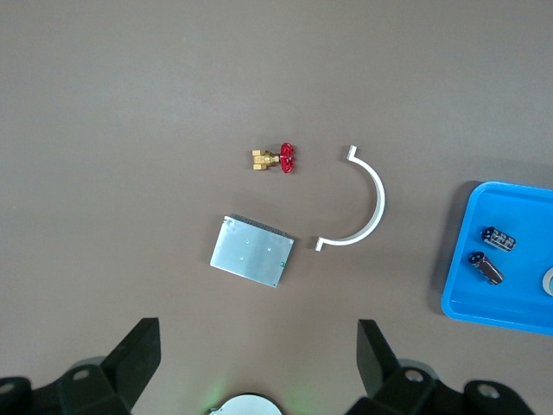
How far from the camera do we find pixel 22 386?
0.098 meters

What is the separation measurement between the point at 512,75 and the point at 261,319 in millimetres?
631

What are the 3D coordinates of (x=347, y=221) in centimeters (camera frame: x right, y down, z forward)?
(12.8, 2.0, 62.5)

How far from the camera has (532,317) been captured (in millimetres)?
634

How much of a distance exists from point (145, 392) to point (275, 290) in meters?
0.369

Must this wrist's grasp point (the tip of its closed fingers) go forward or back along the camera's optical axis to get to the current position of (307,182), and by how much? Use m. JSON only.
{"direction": "forward", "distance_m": 0.450}

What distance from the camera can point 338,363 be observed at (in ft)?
2.236

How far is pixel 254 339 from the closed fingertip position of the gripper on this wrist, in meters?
0.553

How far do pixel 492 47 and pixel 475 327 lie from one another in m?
0.514

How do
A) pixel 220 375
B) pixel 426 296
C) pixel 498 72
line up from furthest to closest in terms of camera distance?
1. pixel 220 375
2. pixel 426 296
3. pixel 498 72

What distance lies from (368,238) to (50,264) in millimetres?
630

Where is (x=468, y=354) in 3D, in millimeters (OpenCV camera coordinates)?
(380, 286, 665)

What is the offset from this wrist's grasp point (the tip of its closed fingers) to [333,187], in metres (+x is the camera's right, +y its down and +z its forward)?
(0.109, -0.106, 0.450)

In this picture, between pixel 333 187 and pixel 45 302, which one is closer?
pixel 333 187

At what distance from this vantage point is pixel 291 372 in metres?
0.690

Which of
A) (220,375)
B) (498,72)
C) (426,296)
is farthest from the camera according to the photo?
(220,375)

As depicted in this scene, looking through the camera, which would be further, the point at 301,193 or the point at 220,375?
the point at 220,375

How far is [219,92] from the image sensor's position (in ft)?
1.938

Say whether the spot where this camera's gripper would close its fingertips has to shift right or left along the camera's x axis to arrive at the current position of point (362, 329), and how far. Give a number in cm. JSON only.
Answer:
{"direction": "right", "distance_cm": 4.6}

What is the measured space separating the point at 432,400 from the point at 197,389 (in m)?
0.725

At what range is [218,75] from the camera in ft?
1.920

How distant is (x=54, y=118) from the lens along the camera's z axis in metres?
0.611

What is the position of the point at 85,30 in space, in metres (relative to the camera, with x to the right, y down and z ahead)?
(-0.338, -0.315, 0.580)

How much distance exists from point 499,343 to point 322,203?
0.454m

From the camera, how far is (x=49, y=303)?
2.238 ft

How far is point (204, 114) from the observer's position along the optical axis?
0.599 m
